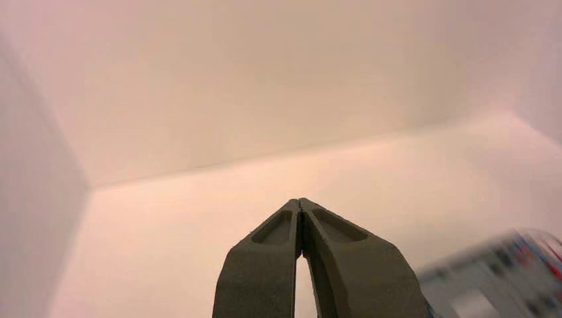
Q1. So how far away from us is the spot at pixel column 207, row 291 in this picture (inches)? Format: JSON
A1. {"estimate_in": 18.4}

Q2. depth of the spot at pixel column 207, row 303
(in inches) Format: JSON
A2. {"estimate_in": 17.9}

